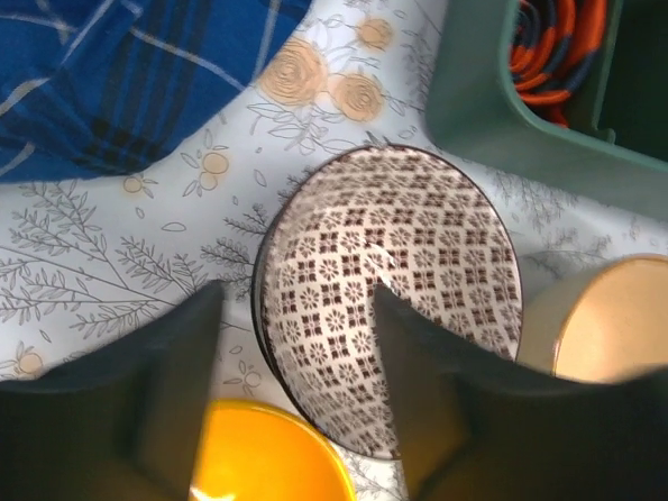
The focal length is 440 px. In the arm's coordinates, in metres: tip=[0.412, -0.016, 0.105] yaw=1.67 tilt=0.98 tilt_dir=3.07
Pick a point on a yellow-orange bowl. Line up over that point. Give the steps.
Yellow-orange bowl: at (261, 455)
Spot straight below the gripper: (276, 290)
Offset right in the image: about -0.002 m
Offset up in the image: about -0.075 m
Image right, in the arm's axes = (cos(yaw), sin(yaw)) = (cos(1.67), sin(1.67)) = (-0.099, 0.995)
Image up, in the arm's axes = (-sin(yaw), cos(yaw)) = (-0.995, -0.099)
Move = offset right * image right + offset up * image up = -0.002 * (-0.099, 0.995) + (-0.075) * (-0.995, -0.099) = (0.075, 0.005) m
New position = tip + move = (0.412, -0.016) + (0.075, 0.005) = (0.487, -0.011) m
Length of the move = sqrt(0.075^2 + 0.005^2) = 0.075 m
Lined up already (within 0.02 m)? 0.075 >= 0.02, so no
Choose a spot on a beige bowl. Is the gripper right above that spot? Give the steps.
Beige bowl: at (389, 216)
Spot straight below the gripper: (276, 290)
Offset right in the image: about 0.054 m
Offset up in the image: about 0.034 m
Image right, in the arm's axes = (cos(yaw), sin(yaw)) = (cos(1.67), sin(1.67)) = (-0.099, 0.995)
Image up, in the arm's axes = (-sin(yaw), cos(yaw)) = (-0.995, -0.099)
Move = offset right * image right + offset up * image up = 0.054 * (-0.099, 0.995) + 0.034 * (-0.995, -0.099) = (-0.039, 0.050) m
New position = tip + move = (0.412, -0.016) + (-0.039, 0.050) = (0.373, 0.034) m
Length of the move = sqrt((-0.039)^2 + 0.050^2) = 0.063 m
Lined up (within 0.02 m)? 0.063 >= 0.02, so no
